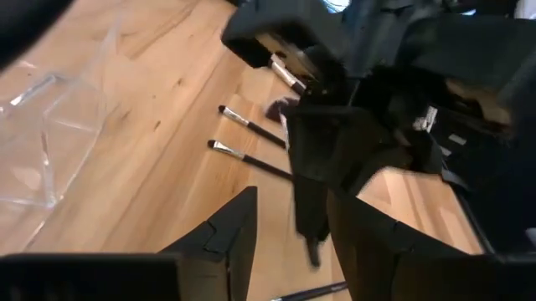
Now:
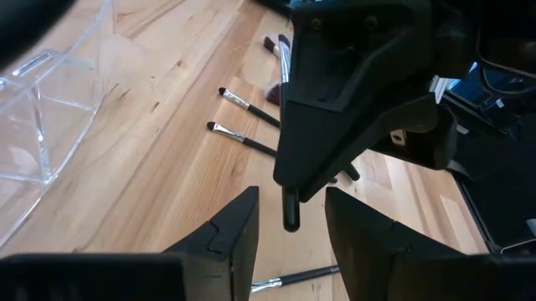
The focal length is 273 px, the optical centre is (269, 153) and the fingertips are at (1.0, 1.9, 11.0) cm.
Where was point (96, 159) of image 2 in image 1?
[99, 180]
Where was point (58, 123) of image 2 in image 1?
[62, 146]
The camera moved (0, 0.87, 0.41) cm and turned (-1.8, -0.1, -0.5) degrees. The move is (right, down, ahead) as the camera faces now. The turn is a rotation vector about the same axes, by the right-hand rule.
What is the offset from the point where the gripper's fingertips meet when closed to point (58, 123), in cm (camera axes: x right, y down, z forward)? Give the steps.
In image 1: (62, 146)
Lens distortion: small
Without the rotation = (62, 146) rotated by (1.8, 0.1, 0.5) degrees = (63, 136)
Parallax in y = 136 − 123 = 13 px
Pixels from centre = 136 − 153 = -17 px
Depth = (focal length × move down − pixels from centre × move ahead) / parallax = (273 × 0.87 − (-17) × 0.41) / 13 = (237.51 − (-6.97)) / 13 = 244.48 / 13 = 18.8 cm
Right of the camera ≈ -14.8 cm
Down from the camera ≈ -2.1 cm
Offset = (right, down, depth) − fingertips = (-14.8, -2.1, 18.8) − (1.0, 1.9, 11.0) = (-15.8, -4.0, 7.8) cm
Between the fingers? no
